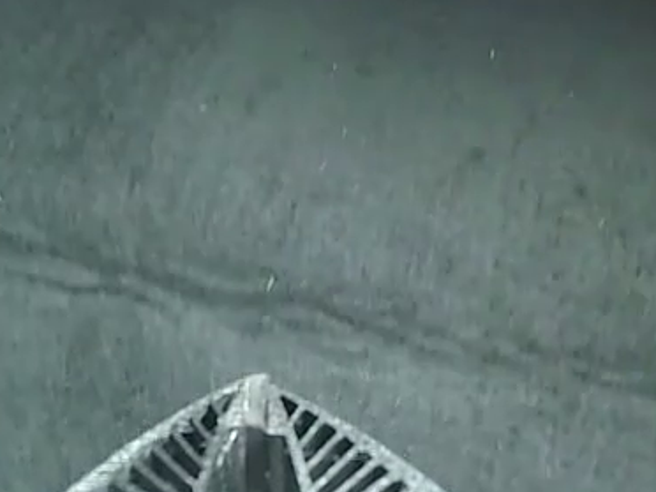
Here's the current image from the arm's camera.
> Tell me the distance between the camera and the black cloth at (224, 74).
8.7 inches
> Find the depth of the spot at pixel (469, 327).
7.3 inches
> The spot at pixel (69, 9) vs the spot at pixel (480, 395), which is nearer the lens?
The spot at pixel (480, 395)
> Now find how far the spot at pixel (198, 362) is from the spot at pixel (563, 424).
3.2 inches
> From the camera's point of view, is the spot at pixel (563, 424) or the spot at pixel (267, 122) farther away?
The spot at pixel (267, 122)
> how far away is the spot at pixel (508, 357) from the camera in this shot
7.1 inches
